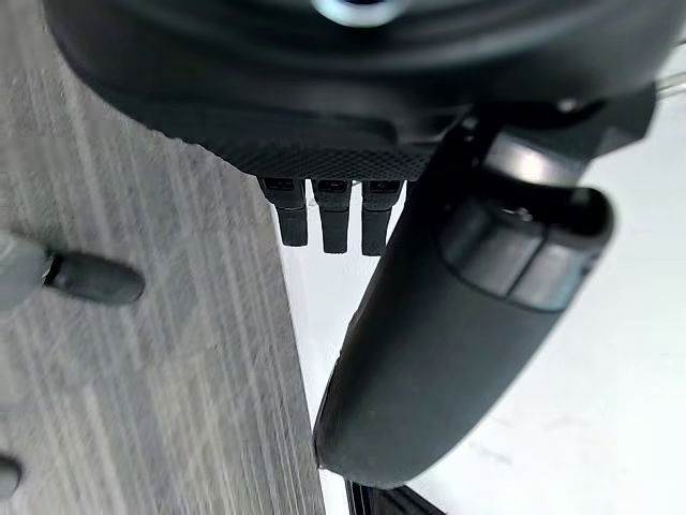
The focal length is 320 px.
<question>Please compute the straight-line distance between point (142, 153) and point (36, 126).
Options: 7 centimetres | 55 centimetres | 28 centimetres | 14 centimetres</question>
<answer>14 centimetres</answer>
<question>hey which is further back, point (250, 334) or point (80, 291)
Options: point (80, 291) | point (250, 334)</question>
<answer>point (250, 334)</answer>
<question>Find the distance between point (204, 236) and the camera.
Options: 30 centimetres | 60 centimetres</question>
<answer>60 centimetres</answer>
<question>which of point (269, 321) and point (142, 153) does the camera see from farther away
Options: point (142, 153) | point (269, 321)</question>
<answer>point (269, 321)</answer>
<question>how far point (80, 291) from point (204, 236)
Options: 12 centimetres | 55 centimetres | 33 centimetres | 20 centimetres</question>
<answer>20 centimetres</answer>
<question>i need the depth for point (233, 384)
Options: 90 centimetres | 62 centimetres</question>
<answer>62 centimetres</answer>
